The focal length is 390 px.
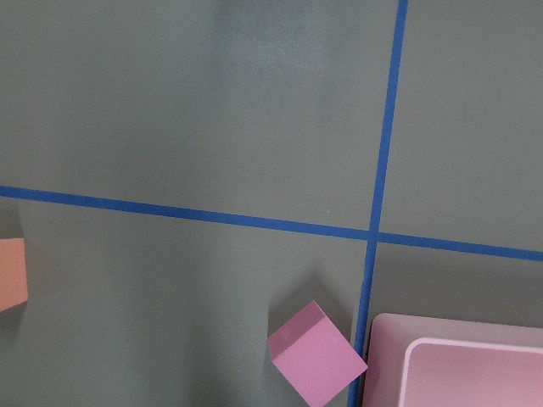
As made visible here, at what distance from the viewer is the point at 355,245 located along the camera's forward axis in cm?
39.5

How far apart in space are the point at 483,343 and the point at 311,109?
0.253 metres

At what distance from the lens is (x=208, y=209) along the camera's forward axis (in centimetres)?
38.5

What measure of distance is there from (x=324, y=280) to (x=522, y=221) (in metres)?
0.216

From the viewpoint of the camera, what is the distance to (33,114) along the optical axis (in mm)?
373

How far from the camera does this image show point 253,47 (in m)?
0.386

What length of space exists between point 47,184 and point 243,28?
243mm

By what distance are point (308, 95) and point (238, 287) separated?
0.203m

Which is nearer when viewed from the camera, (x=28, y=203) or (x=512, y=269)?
(x=28, y=203)

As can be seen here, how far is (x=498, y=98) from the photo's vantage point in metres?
0.402

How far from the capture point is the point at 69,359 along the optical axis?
378 mm

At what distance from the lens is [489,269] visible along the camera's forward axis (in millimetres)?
405

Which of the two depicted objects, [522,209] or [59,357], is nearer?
[59,357]

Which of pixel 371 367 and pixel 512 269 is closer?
pixel 371 367

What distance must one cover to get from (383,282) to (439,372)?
110mm

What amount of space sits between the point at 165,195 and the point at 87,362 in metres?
0.179

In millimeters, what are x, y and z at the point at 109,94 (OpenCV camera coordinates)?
(-157, -104, 377)

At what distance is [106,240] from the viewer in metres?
0.379

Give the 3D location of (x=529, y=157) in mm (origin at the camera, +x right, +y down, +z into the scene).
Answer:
(267, -47, 405)

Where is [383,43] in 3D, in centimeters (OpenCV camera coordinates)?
(11.2, -16.0, 39.4)

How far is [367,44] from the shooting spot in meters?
0.393
